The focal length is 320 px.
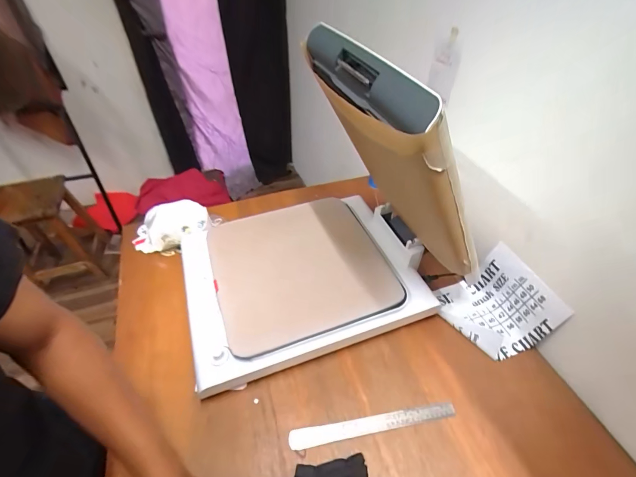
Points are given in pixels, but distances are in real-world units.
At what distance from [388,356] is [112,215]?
206.6 cm

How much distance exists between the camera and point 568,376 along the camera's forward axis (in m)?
0.642

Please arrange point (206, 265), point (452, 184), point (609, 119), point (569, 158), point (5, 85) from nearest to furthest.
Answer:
point (452, 184) < point (206, 265) < point (609, 119) < point (569, 158) < point (5, 85)

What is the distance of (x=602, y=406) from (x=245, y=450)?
656mm

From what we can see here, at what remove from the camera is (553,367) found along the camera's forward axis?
67.9 centimetres

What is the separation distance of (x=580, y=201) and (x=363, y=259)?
3.542ft

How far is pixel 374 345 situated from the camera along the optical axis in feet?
2.406

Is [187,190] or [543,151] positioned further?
[187,190]

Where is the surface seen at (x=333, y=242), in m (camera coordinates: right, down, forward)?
(0.041, 0.011, 0.834)

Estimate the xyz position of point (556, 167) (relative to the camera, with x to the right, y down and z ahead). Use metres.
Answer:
(0.943, -0.280, 1.268)

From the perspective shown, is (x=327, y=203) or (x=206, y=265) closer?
(x=206, y=265)

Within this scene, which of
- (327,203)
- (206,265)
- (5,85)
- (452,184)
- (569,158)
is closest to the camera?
(452,184)

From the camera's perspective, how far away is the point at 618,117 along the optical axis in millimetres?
1025

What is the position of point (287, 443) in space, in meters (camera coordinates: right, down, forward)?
(-0.057, 0.391, 0.613)

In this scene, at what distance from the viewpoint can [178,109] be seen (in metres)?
2.008

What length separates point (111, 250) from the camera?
202.2 centimetres

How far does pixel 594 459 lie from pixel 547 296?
295 millimetres

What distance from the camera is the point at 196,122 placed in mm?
2128

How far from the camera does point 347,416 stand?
63.9 cm

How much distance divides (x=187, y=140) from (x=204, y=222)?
137.2 cm

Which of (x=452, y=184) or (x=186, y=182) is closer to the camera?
(x=452, y=184)

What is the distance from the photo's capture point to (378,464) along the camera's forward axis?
580 millimetres

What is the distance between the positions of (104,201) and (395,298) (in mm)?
2052
